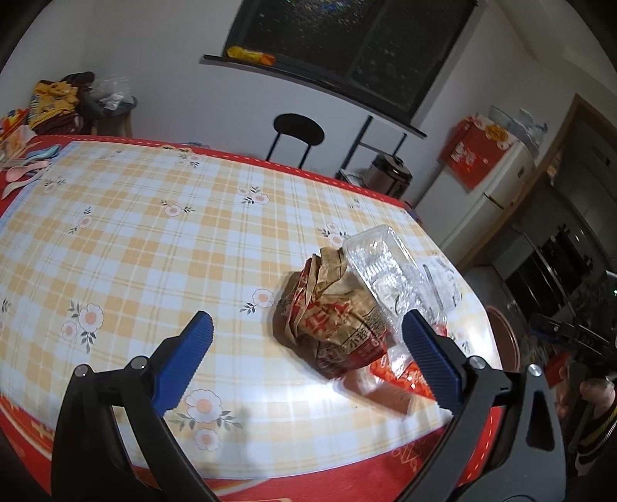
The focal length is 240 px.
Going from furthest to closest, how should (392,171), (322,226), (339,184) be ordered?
(392,171) > (339,184) > (322,226)

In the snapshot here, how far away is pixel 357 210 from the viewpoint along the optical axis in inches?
22.98

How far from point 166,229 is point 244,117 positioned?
106.4 cm

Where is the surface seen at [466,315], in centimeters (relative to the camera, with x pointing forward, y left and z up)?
(43.4, -35.3, -15.1)

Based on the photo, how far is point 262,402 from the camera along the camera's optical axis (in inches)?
8.53

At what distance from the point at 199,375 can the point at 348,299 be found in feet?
0.630

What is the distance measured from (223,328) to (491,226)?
2155mm

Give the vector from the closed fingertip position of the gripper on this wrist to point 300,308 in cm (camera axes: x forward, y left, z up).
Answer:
(13.8, 0.9, -3.4)

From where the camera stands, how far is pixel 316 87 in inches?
43.41

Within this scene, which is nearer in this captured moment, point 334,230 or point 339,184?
point 334,230

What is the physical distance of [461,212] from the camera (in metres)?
1.488

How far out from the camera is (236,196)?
0.442 meters

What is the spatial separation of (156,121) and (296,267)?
1.209 m

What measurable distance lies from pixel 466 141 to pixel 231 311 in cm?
192.3

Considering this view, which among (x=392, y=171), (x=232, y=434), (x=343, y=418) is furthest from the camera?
(x=392, y=171)

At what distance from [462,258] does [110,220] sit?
92.89 inches

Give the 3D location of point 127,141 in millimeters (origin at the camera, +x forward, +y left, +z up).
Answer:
(435, 469, 276)

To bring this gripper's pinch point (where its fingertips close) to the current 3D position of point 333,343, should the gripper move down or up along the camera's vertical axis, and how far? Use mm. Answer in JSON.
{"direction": "down", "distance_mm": 70}

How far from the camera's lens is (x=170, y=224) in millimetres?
332

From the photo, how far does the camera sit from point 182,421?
6.53 inches

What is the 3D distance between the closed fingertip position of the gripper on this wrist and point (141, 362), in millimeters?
91

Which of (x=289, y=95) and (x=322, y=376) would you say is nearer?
(x=322, y=376)

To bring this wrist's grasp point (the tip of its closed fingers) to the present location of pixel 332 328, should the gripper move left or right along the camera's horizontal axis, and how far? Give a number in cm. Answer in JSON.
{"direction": "right", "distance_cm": 2.6}

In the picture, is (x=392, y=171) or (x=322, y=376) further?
(x=392, y=171)

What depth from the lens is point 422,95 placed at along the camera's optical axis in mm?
1373

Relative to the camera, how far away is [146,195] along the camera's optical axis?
0.349 m

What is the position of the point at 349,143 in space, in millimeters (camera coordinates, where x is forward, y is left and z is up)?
(1454, -263, 685)
